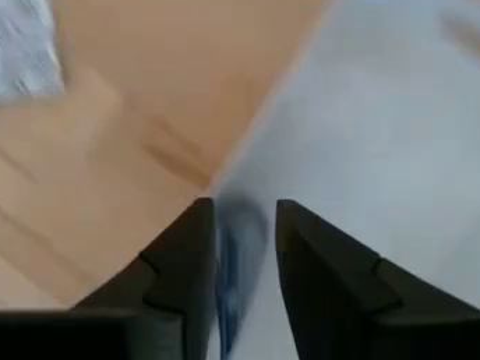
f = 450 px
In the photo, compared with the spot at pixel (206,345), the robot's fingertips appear higher.
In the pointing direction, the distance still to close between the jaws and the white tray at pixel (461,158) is 0.120 m.
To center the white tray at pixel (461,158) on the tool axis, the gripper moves 0.120 m to the right and 0.033 m down.
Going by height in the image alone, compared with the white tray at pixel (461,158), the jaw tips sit lower.
